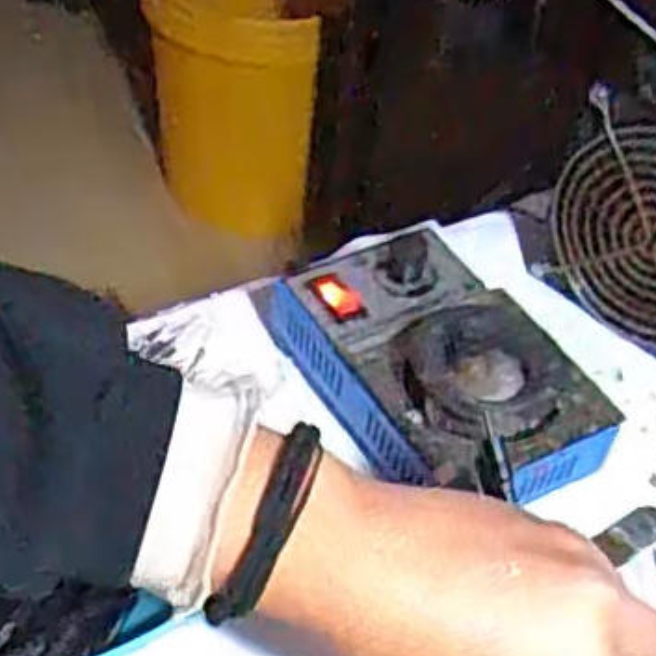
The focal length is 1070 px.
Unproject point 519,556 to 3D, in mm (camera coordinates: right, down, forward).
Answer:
(57, 69, 315)

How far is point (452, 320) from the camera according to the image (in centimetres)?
48.8

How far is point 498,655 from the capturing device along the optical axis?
0.991ft

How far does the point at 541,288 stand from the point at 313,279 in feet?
0.46

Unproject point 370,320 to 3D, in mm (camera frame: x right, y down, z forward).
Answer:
(20, -2, 507)

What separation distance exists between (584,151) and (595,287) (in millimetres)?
68

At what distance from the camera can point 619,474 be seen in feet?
1.67

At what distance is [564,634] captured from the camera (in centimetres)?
30.2

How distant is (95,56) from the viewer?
54.64 inches

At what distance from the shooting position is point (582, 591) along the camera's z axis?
31.0 cm

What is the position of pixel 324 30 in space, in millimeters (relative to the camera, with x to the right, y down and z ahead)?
(-5, -309, 1215)

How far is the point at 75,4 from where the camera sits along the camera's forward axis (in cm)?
155.0

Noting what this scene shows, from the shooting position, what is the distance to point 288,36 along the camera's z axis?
1229 mm

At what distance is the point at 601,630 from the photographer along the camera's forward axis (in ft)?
1.00
